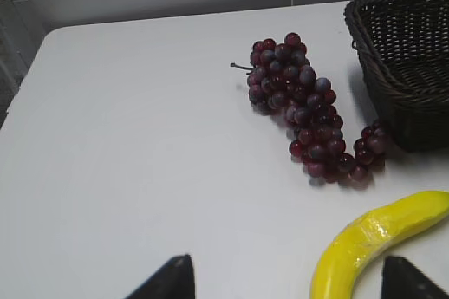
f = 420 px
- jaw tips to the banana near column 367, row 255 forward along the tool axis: 22 centimeters
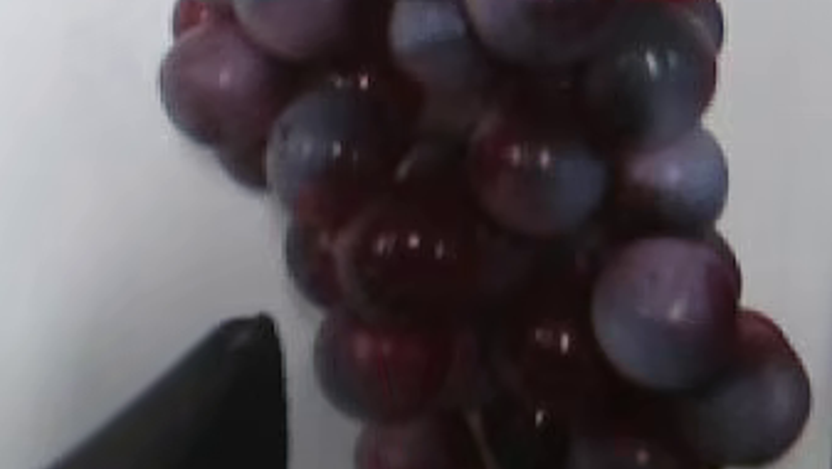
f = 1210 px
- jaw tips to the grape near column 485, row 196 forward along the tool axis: 4 centimeters
